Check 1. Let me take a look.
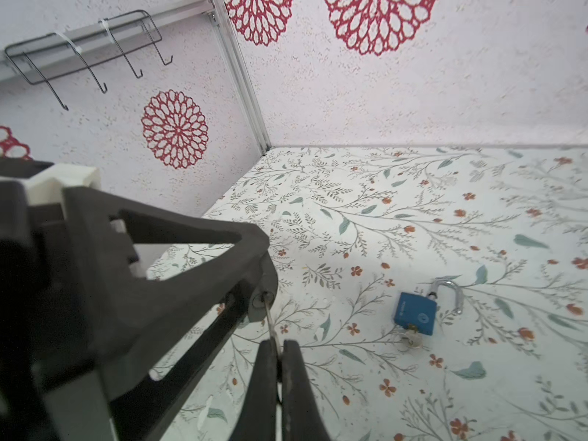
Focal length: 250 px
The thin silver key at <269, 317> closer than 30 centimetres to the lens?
Yep
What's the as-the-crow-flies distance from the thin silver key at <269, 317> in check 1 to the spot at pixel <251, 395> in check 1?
5.9 centimetres
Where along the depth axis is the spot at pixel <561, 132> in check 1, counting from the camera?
44.4 centimetres
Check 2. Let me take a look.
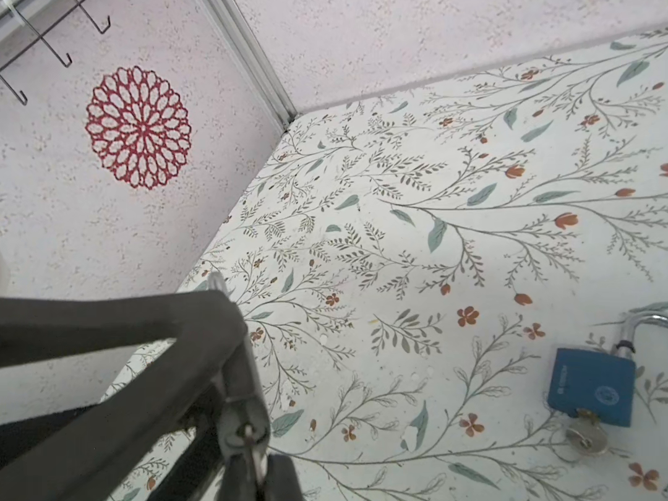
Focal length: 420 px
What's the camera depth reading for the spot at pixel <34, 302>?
8.7 centimetres
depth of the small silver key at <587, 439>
26.1 centimetres
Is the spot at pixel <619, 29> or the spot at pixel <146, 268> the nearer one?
The spot at pixel <619, 29>
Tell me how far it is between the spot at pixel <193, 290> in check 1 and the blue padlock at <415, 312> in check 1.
27.6 centimetres
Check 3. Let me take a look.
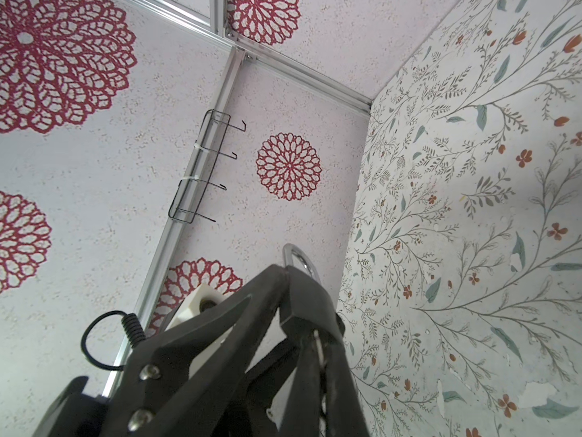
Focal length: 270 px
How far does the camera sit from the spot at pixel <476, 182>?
29.2 centimetres
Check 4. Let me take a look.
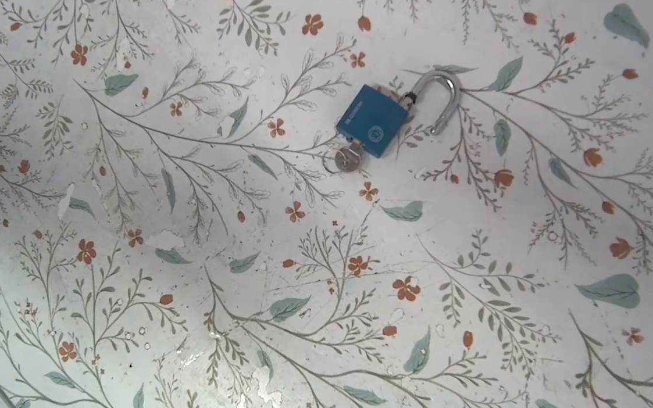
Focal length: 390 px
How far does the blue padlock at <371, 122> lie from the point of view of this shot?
27.9 centimetres
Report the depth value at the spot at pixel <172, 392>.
27.6 centimetres
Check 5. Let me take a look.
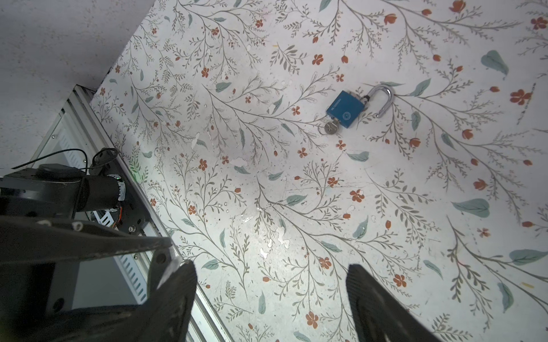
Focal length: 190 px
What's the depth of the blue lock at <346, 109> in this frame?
26.0 centimetres
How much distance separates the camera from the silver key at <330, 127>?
27.1 centimetres
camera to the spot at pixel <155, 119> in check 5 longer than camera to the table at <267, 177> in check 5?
Yep
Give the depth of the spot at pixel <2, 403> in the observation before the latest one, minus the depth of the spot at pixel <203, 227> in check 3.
-33.5 centimetres
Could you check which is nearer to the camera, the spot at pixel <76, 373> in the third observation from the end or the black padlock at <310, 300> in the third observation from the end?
The black padlock at <310, 300> in the third observation from the end
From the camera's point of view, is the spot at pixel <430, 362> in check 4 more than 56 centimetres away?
Nope
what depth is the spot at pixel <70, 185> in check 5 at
29.1 centimetres
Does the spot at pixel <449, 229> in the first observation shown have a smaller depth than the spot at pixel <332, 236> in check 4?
Nope
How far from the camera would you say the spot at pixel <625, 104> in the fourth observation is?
27.8 centimetres
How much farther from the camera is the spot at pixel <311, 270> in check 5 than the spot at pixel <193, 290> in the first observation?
19.4 centimetres
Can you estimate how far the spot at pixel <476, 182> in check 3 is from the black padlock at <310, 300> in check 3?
28.5 centimetres
